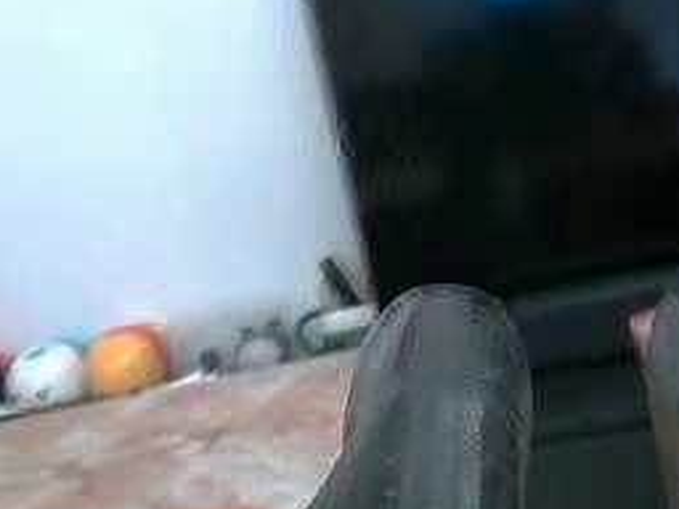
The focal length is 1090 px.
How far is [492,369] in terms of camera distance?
0.086 metres

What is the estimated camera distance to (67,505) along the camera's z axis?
717mm

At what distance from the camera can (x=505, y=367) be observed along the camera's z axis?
0.087m

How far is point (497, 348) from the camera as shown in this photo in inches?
3.56

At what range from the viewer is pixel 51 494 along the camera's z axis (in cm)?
74.9
